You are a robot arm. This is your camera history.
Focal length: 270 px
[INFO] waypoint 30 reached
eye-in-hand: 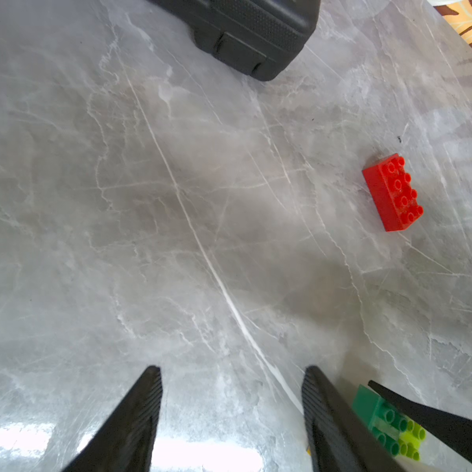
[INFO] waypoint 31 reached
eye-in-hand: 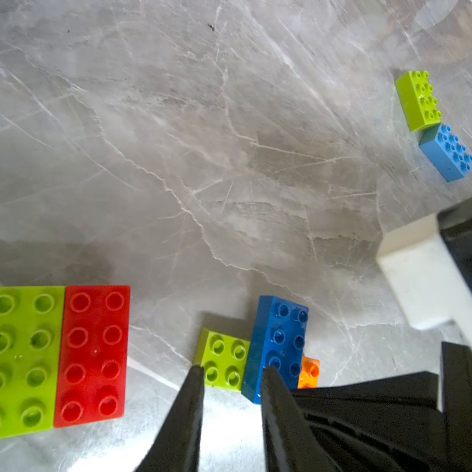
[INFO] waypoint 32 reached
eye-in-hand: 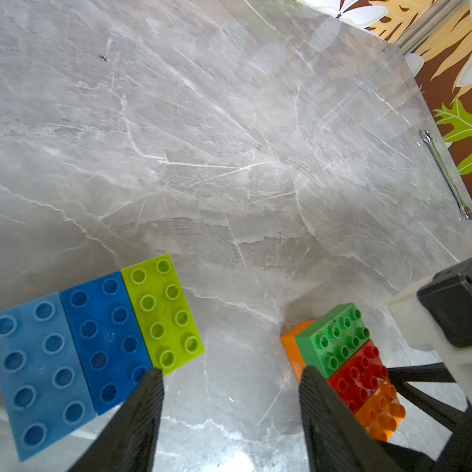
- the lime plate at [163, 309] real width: 1.2 inches
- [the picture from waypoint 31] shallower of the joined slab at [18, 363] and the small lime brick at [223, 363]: The joined slab
